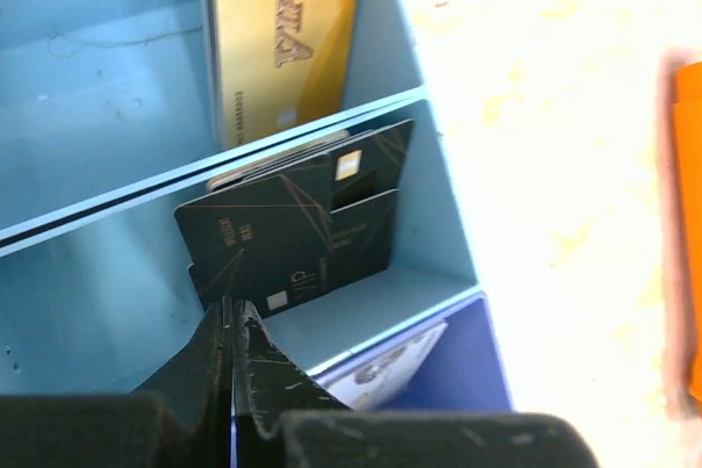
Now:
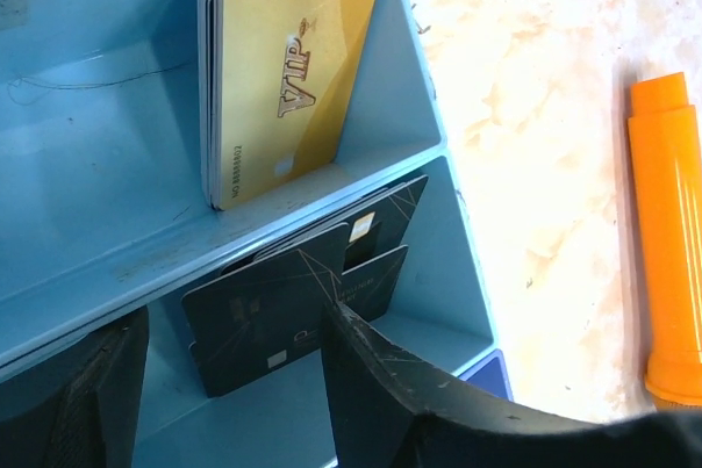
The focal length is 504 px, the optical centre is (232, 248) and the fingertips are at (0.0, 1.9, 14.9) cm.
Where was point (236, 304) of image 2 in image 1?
[227, 227]
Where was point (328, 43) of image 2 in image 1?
out of view
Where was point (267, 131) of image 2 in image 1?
[267, 80]
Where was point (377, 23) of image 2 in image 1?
out of view
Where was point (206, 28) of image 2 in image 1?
out of view
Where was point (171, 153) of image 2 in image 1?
[189, 109]
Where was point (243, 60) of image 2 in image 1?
[237, 7]
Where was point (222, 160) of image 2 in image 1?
[225, 105]
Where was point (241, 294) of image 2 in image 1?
[230, 216]
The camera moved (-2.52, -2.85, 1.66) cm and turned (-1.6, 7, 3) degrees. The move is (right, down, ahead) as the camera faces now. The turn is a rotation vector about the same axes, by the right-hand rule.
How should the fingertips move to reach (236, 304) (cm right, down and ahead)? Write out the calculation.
In image 1: (227, 227)
Lens distortion: small
Corrected for the turn = (227, 227) rotated by (1.6, -7, -3) degrees = (164, 215)
Shift in y = 215 - 304 = -89 px
Pixels from centre = 215 - 248 = -33 px
Depth = (focal length * move down - pixels from centre * move ahead) / shift = (504 * (-2.85) - (-33) * 1.66) / (-89) = (-1436.4 - (-54.78)) / (-89) = -1381.62 / (-89) = 15.5 cm
Right of the camera = (x - centre x) * depth / focal length = (236 - 232) * 15.5 / 504 = 0.1 cm
Down from the camera = (y - centre y) * depth / focal length = (304 - 248) * 15.5 / 504 = 1.7 cm
From the fingertips = (right, down, depth) - fingertips = (0.1, 1.7, 15.5) - (0.0, 1.9, 14.9) = (0.1, -0.2, 0.6) cm
Between the fingers? maybe
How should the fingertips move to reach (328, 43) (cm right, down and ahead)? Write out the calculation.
In image 1: out of view, so can't triangulate
Estimated depth ~ 15.7 cm
Right of the camera = (x - centre x) * depth / focal length = (328 - 232) * 15.7 / 504 = 3.0 cm
Down from the camera = (y - centre y) * depth / focal length = (43 - 248) * 15.7 / 504 = -6.4 cm
From the fingertips = (right, down, depth) - fingertips = (3.0, -6.4, 15.7) - (0.0, 1.9, 14.9) = (3.0, -8.3, 0.8) cm
Between the fingers? no
